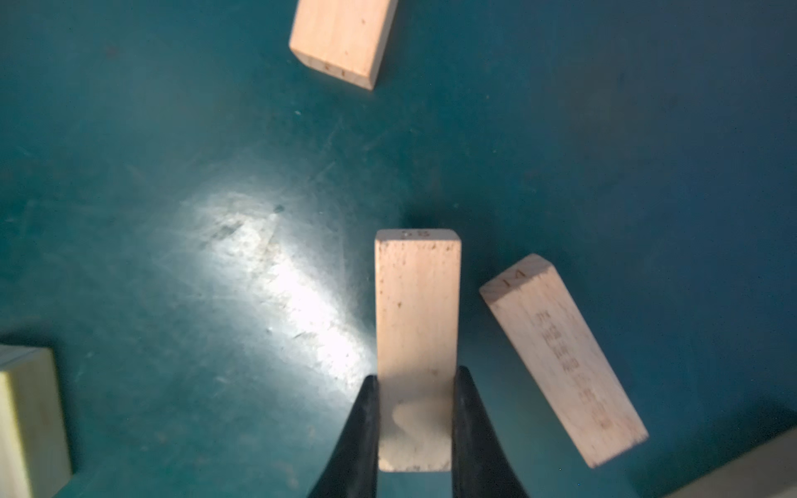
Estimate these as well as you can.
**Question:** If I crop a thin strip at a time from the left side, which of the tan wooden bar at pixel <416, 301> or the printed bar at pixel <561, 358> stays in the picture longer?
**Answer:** the printed bar

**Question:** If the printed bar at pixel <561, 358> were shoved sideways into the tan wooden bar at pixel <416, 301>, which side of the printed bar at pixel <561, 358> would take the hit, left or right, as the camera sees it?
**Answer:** left

